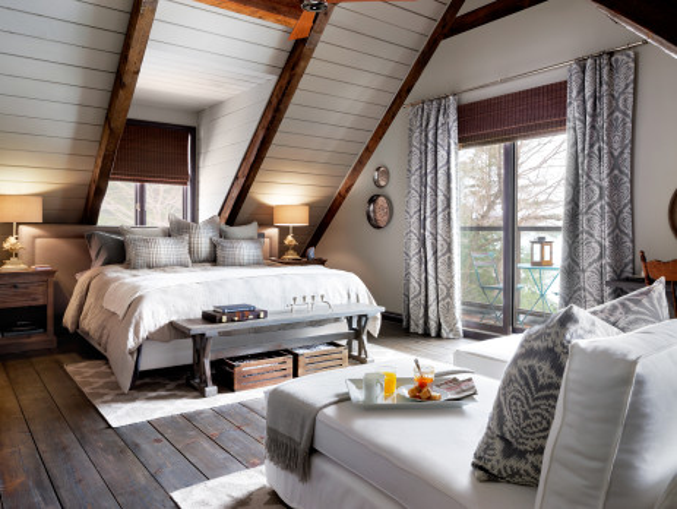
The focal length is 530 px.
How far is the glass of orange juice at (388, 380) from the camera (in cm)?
191.5
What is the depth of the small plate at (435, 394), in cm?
187.4
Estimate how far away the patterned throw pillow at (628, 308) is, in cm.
158.9
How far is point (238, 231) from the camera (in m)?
5.445
